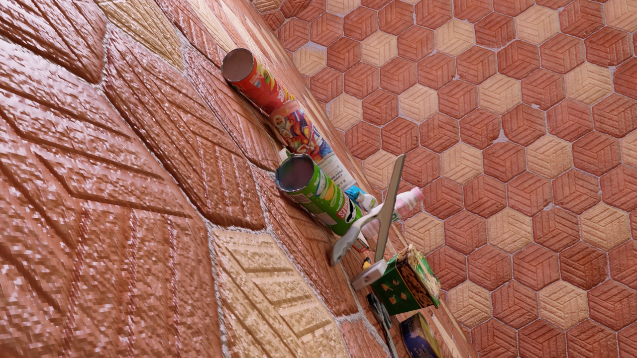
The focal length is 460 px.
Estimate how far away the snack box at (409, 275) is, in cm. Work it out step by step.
Edges: (398, 253), (437, 308)
Physical size across the view ≈ 14.0 cm
Size in pixels = √((437 - 398)² + (308 - 253)²) = 67 px
Distance from the camera = focal length × physical size / size in pixels = 460 × 14.0 / 67 = 96.1 cm
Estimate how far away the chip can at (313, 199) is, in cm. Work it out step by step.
Edges: (283, 161), (349, 227)
Physical size across the view ≈ 16.5 cm
Size in pixels = √((349 - 283)² + (227 - 161)²) = 93 px
Distance from the camera = focal length × physical size / size in pixels = 460 × 16.5 / 93 = 81.6 cm
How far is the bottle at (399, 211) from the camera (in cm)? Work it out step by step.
Edges: (361, 231), (421, 191)
Physical size across the view ≈ 20.2 cm
Size in pixels = √((421 - 361)² + (231 - 191)²) = 72 px
Distance from the camera = focal length × physical size / size in pixels = 460 × 20.2 / 72 = 129.1 cm
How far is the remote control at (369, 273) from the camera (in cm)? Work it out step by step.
Edges: (352, 286), (386, 263)
Physical size across the view ≈ 7.5 cm
Size in pixels = √((386 - 352)² + (286 - 263)²) = 41 px
Distance from the camera = focal length × physical size / size in pixels = 460 × 7.5 / 41 = 84.1 cm
